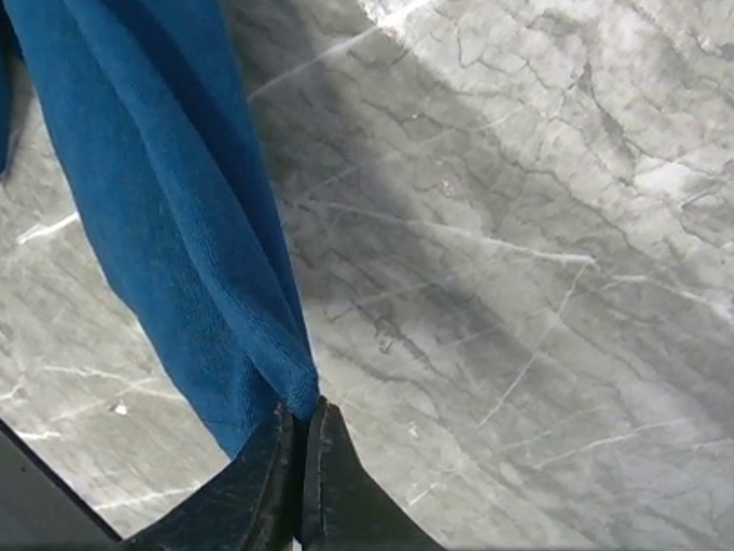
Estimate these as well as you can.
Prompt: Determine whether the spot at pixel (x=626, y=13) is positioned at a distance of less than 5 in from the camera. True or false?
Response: False.

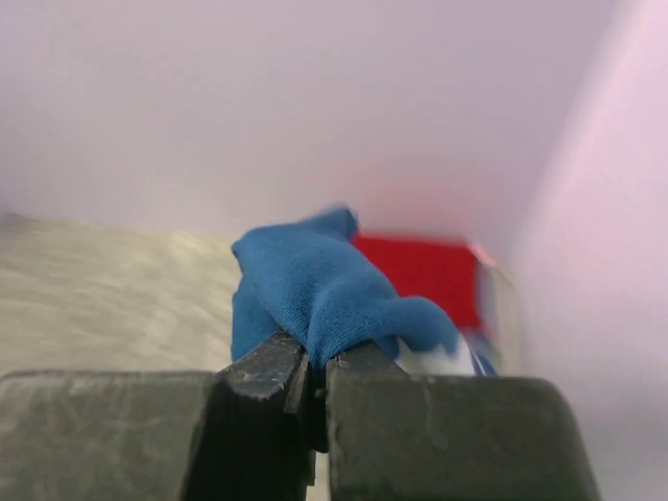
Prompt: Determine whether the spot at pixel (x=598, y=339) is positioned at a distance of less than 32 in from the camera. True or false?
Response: True.

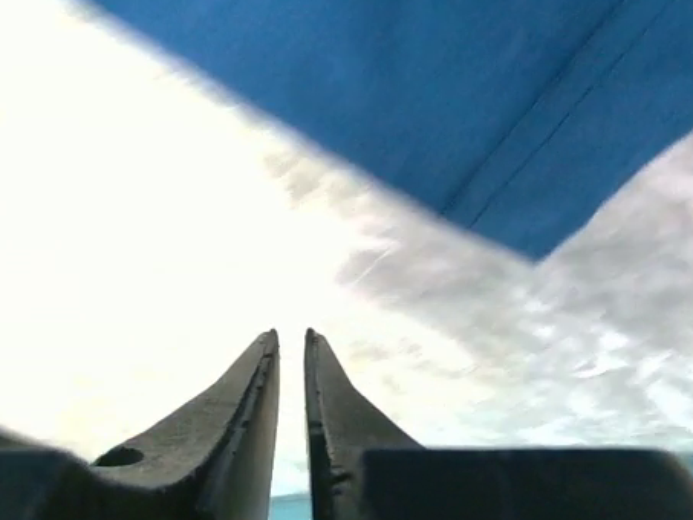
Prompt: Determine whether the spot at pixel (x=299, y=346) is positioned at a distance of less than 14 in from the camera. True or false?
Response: True.

